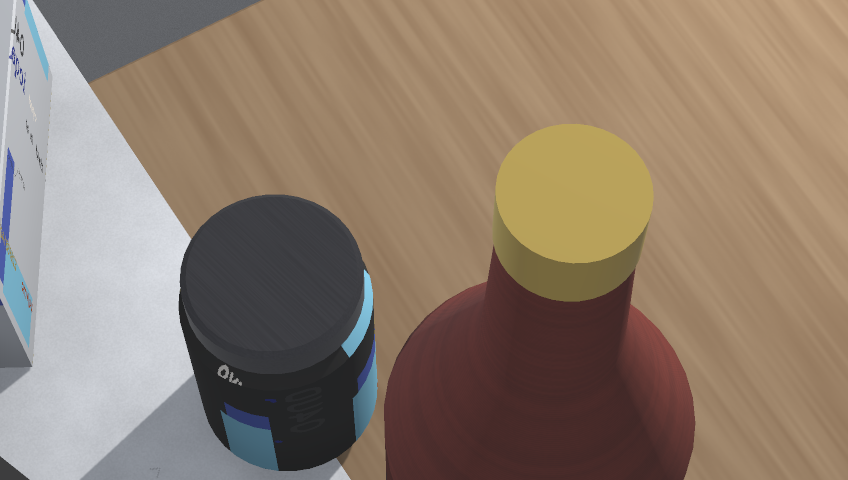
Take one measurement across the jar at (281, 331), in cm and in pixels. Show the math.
Physical span ≈ 5.9 cm
Edges: (184, 337), (374, 327)
Span in the image = √((374 - 184)² + (337 - 327)²) = 190 px
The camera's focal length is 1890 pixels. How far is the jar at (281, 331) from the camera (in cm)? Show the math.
Distance = focal length · physical span / span in the image = 1890 · 5.9 / 190 = 58.7 cm
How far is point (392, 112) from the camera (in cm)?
71.6
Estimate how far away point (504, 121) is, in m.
0.714
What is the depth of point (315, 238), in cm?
57.9
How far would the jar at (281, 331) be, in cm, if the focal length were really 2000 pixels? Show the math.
Distance = focal length · physical span / span in the image = 2000 · 5.9 / 190 = 62.1 cm
